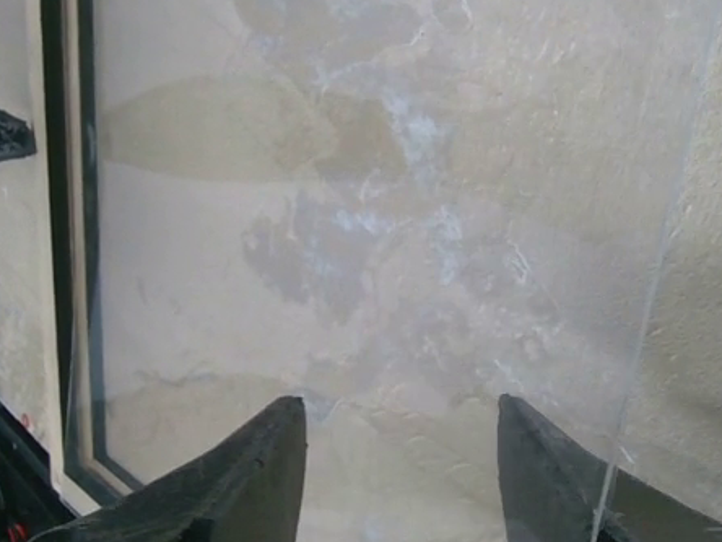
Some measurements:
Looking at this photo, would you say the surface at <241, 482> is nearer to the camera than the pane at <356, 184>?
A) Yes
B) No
A
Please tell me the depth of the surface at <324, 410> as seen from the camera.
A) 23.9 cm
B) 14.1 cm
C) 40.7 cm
A
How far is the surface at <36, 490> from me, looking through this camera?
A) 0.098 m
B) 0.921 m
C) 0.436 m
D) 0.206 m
C
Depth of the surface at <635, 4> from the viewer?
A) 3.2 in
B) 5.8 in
B
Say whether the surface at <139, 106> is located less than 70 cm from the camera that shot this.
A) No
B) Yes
B
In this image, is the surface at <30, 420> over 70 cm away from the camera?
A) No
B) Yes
A
